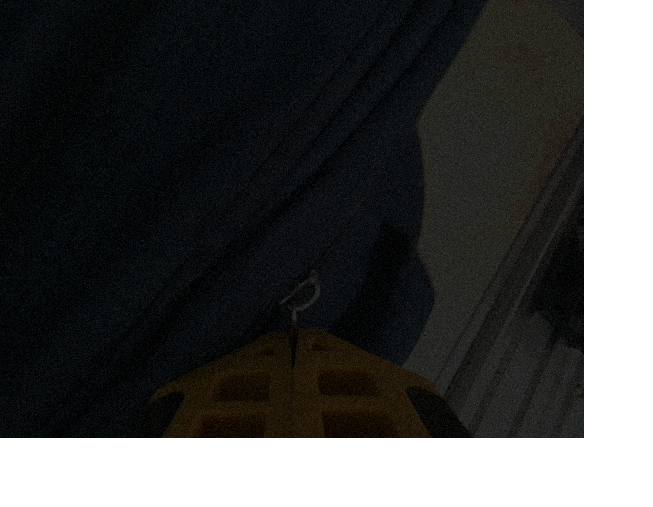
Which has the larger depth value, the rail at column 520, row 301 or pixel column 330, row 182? rail at column 520, row 301
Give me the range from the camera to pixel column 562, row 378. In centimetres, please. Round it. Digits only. 28
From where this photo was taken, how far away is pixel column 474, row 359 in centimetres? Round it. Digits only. 26
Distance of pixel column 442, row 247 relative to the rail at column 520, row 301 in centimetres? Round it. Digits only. 8
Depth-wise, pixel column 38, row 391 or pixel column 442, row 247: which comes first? pixel column 38, row 391
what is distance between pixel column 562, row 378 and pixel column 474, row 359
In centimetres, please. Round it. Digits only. 9
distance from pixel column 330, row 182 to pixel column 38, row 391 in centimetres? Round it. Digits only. 8
